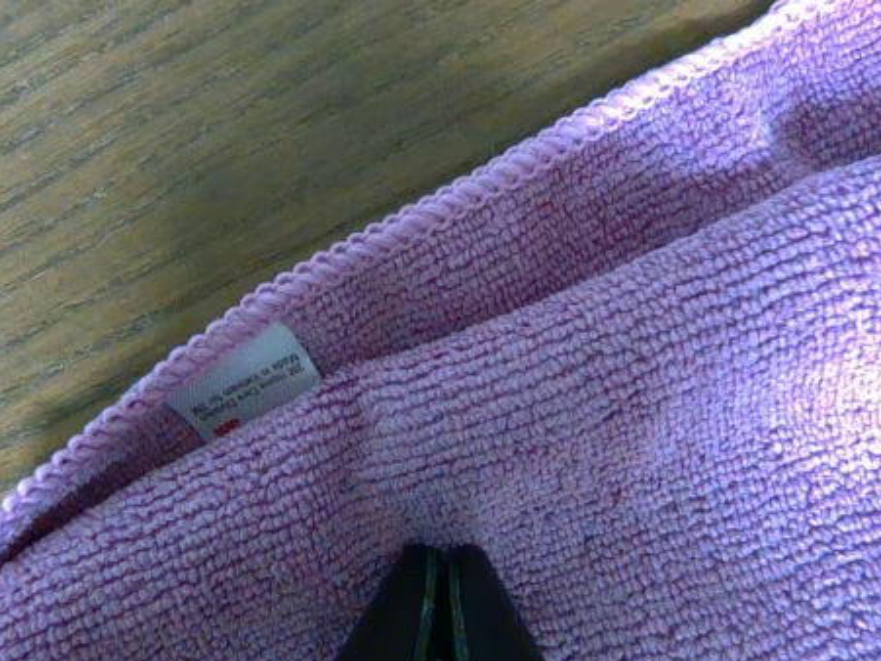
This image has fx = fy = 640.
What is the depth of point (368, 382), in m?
0.086
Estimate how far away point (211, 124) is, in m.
0.097
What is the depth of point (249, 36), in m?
0.097
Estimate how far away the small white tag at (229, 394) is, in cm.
9.1
